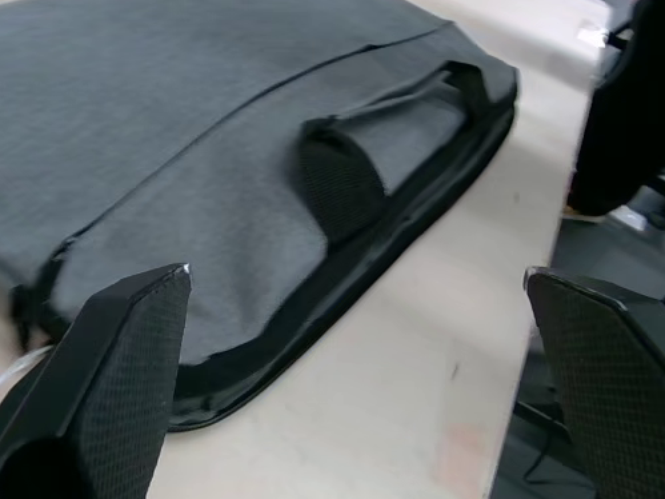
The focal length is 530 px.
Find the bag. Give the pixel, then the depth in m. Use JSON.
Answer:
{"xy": [160, 124], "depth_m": 0.253}

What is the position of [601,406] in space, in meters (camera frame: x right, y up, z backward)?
(0.039, -0.023, -0.079)

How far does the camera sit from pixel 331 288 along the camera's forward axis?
245 millimetres

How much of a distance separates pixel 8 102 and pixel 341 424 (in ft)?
0.70

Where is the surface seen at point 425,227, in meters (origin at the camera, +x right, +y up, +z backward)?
(0.051, 0.013, -0.293)

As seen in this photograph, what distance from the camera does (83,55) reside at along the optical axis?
274mm

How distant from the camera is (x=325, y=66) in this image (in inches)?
12.77

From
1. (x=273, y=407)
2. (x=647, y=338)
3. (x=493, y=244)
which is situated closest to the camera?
(x=647, y=338)

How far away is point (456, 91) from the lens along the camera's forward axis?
0.35 meters

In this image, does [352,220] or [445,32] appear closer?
[352,220]

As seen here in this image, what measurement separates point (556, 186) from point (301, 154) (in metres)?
0.18

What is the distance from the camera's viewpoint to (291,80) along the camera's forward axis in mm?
308

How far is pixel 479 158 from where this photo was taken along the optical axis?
13.39 inches

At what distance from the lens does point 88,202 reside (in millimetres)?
216

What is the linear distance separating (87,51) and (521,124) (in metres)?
0.29

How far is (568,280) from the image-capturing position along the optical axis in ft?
0.30

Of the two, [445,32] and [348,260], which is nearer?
[348,260]

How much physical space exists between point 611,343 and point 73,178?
215 mm
